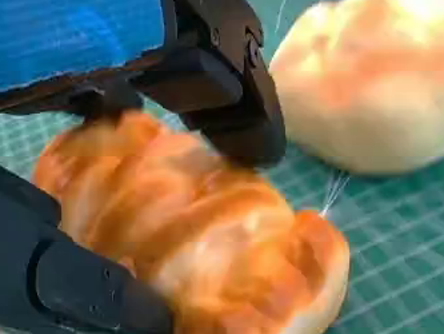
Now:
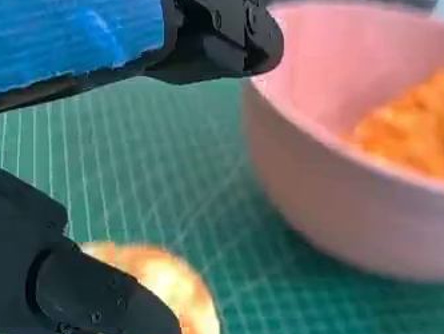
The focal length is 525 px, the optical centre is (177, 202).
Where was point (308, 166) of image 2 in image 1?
out of view
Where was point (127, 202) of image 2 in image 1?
[286, 8]
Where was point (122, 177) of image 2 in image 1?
out of view
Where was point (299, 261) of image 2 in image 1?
out of view
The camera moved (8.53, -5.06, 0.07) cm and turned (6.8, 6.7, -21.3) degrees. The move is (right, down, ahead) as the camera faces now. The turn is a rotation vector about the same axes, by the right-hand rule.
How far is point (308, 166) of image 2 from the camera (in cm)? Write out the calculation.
Same point in image 1: out of view, so can't triangulate
Depth ≈ 22.4 cm
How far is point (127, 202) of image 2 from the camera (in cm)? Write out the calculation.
Same point in image 1: (286, 8)
Lens distortion: small
Corrected for the turn = (286, 8) rotated by (-6.8, -6.7, 21.3) degrees = (270, 117)
Parallax in x = 270 − 127 = 143 px
Pixels from centre = 270 − 177 = 93 px
Depth = (focal length × move right − pixels from centre × move ahead) ÷ parallax = (525 × 8.53 − 93 × 0.07) ÷ 143 = (4478.25 − 6.51) ÷ 143 = 4471.74 ÷ 143 = 31.3 cm
